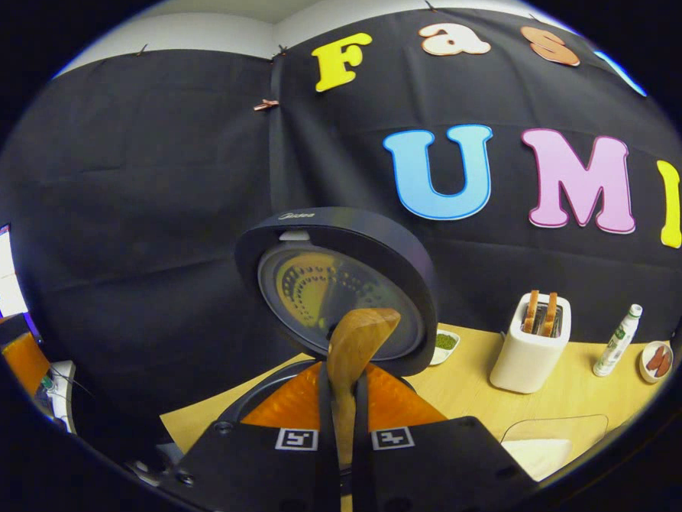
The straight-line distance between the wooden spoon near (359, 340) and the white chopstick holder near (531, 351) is 407 mm.
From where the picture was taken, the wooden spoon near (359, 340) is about 104 mm away.
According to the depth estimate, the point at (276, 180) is 865 mm from the camera.
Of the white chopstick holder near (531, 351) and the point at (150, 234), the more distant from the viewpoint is the point at (150, 234).
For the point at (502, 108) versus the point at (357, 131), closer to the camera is the point at (502, 108).
